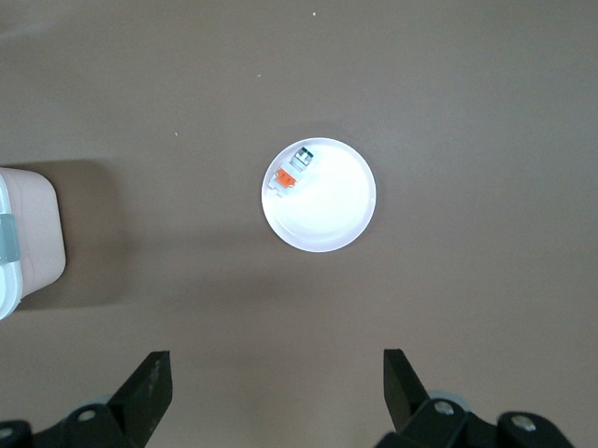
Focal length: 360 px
Between the pale pink plate seen at (332, 220) and the white lidded box seen at (24, 234), the distance is 46 cm.
The white lidded box has a depth from the camera of 51 cm.
For the pale pink plate, the width is 19 cm.
